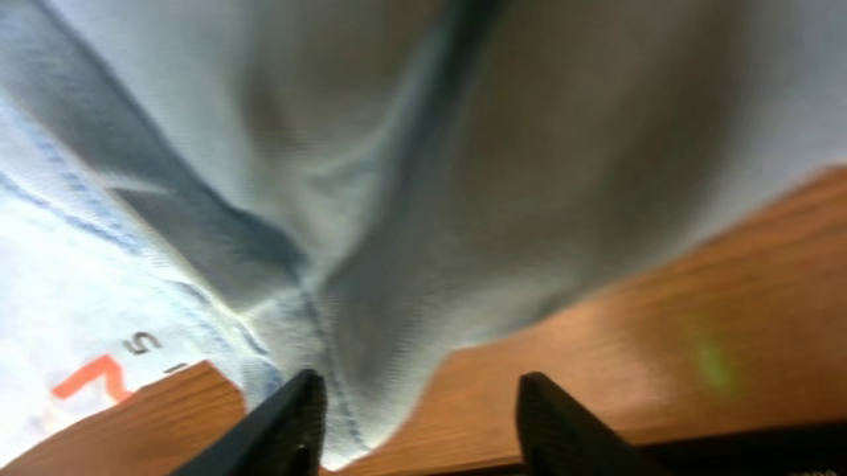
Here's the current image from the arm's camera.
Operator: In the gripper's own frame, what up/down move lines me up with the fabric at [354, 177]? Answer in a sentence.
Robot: The up/down offset of the fabric at [354, 177] from the tool axis, in the tool frame, is 1.6 in up.
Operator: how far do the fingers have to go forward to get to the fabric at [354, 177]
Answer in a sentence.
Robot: The approach-axis offset between the TCP and the fabric at [354, 177] is 1.3 in.
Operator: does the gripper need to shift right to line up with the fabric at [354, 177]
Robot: nope
